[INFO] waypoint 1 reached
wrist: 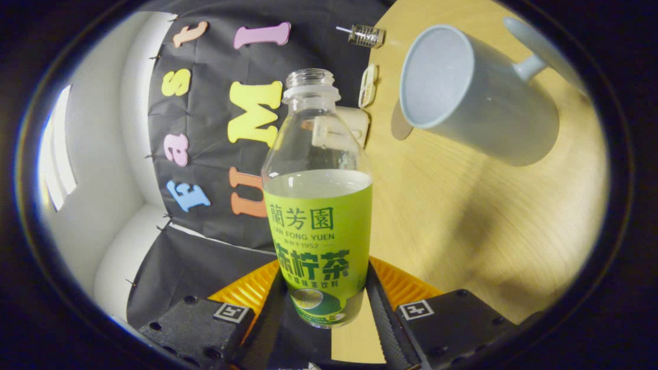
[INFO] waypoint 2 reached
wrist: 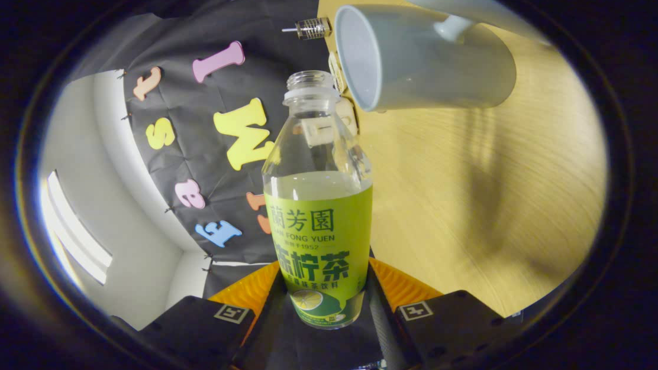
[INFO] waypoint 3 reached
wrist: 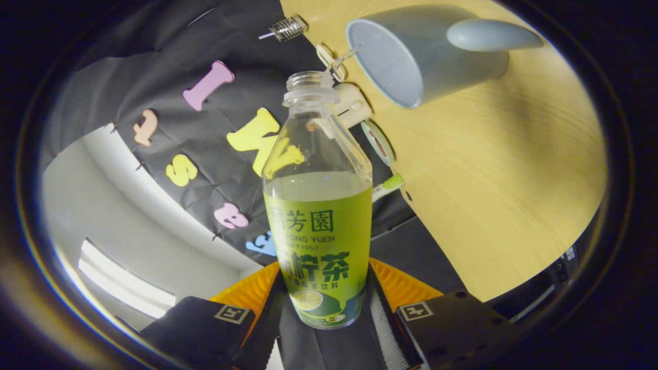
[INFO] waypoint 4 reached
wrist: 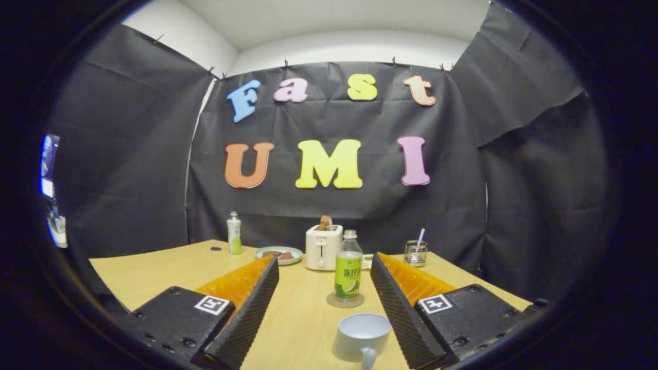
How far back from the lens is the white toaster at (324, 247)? 23.9 inches
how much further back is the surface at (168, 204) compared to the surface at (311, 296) 16.7 inches
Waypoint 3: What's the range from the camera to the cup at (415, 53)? 2.2 inches
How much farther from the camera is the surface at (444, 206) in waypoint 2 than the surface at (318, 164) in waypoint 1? 5.5 inches
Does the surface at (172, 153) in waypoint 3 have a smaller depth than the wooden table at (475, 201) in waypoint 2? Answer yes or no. No
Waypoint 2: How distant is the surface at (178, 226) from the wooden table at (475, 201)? 83.6 inches
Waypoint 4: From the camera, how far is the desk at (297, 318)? 11.5 inches
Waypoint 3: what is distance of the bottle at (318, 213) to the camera 3.3 inches
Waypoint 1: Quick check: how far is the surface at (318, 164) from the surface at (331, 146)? 0.5 inches
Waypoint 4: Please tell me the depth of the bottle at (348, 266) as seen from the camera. 15.0 inches
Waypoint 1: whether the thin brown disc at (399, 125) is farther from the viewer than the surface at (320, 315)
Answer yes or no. Yes
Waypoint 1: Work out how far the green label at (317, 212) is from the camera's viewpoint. 3.3 inches
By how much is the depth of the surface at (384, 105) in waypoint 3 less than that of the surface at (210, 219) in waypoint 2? 26.3 inches
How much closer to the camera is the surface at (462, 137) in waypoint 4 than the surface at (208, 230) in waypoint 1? 12.5 inches
